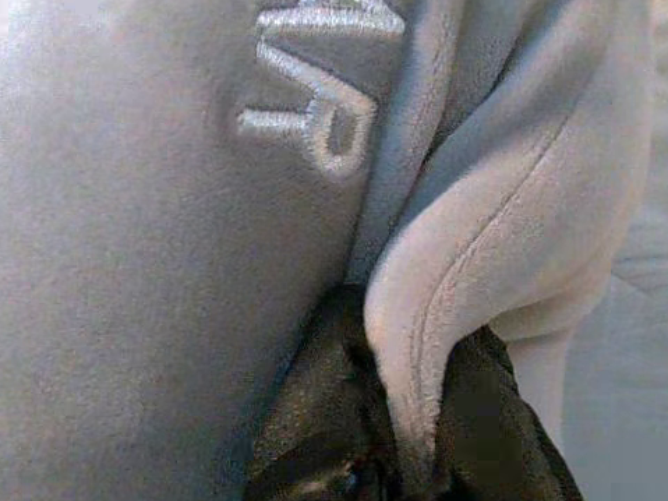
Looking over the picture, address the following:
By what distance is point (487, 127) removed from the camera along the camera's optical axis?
8.3 cm

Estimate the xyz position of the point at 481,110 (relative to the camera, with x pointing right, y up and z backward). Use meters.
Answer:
(0.022, 0.021, -0.085)

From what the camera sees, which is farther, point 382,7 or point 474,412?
point 382,7

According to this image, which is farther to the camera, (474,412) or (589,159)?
(589,159)

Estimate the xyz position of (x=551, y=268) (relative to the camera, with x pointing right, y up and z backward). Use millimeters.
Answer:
(32, -3, -83)

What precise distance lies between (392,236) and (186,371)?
1.31 inches

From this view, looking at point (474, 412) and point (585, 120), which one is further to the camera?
point (585, 120)

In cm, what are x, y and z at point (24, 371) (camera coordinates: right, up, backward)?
(-3.6, -1.4, -6.5)

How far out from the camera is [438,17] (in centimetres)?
8.6

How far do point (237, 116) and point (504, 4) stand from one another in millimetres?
45

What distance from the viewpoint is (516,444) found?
0.060 metres

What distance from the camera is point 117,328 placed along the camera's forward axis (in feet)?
0.222

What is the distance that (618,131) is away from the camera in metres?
0.089

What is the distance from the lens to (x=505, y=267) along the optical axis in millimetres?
76

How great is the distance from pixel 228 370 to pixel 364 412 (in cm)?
2.1

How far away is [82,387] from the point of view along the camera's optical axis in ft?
0.214

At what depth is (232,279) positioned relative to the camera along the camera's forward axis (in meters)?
0.075

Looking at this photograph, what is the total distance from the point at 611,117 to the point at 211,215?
63 mm

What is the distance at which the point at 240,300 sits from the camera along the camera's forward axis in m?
0.075

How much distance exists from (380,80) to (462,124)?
14mm
